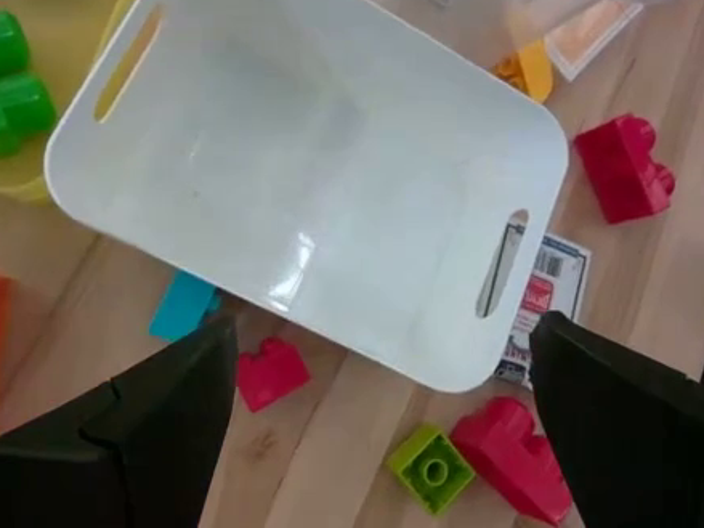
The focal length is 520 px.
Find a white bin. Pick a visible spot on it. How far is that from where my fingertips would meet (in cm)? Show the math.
Where the fingertips would meet: pixel (381, 334), depth ≈ 11.0 cm
White bin: pixel (315, 159), depth ≈ 29.2 cm
Forward = object depth - fingertip depth = 29.2 - 11.0 = 18.2 cm
Right of the fingertips ≈ -2.0 cm
Down from the fingertips ≈ -6.6 cm
Straight-line distance = sqrt(forward^2 + right^2 + down^2) = sqrt(18.2^2 + (-2.0)^2 + (-6.6)^2) = 19.5 cm
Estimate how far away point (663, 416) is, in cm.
6.6
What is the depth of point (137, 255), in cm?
26.4
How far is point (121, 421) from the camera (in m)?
0.063
